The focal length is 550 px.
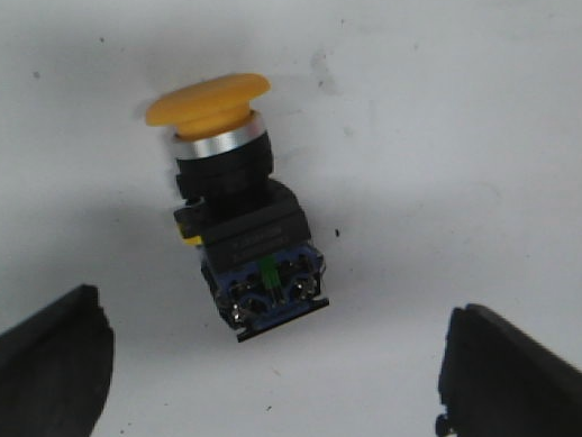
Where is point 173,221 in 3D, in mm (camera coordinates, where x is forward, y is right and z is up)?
(186, -40, -1)

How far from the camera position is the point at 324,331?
21.1 cm

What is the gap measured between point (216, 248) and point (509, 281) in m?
0.13

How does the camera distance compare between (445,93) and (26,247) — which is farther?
(445,93)

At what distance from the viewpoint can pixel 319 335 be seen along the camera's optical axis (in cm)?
21.0

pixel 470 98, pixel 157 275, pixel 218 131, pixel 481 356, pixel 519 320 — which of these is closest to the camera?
pixel 481 356

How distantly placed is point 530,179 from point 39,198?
0.603 feet

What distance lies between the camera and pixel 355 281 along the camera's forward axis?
210 mm

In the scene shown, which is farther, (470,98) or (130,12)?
(470,98)

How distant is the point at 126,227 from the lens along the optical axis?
0.598 feet

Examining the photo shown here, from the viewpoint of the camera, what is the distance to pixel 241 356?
0.667 feet

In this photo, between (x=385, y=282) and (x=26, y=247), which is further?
(x=385, y=282)

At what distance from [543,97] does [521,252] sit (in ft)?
0.21

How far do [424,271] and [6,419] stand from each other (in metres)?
0.17

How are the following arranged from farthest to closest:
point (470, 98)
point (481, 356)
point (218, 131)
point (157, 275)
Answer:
point (470, 98) → point (157, 275) → point (218, 131) → point (481, 356)

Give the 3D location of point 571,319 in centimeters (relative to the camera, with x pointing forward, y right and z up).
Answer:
(24.4, 12.3, -4.4)

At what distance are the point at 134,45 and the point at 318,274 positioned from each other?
93 millimetres

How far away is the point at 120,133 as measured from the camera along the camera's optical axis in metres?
0.18

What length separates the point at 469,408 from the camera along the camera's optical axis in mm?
104

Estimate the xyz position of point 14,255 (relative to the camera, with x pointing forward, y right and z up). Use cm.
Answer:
(17.4, -8.7, -1.2)

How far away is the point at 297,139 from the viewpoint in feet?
0.64

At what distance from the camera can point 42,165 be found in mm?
172
